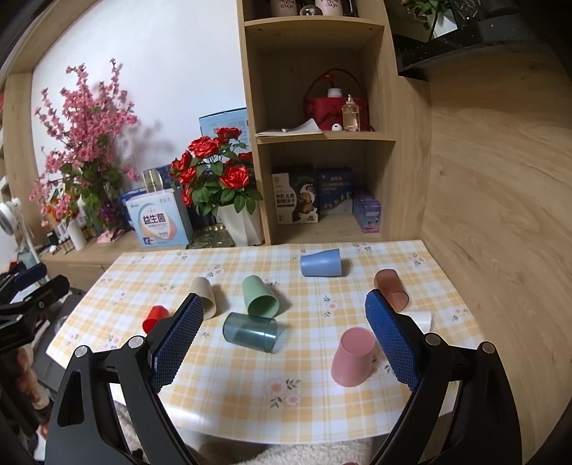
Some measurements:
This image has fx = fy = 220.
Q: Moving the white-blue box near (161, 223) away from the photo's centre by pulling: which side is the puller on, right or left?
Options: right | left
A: left
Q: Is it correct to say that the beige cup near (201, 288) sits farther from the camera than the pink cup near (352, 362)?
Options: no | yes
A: yes
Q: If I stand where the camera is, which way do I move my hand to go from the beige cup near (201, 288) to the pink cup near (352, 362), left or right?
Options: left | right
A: right
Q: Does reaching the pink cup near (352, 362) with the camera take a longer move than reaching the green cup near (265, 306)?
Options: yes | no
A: no
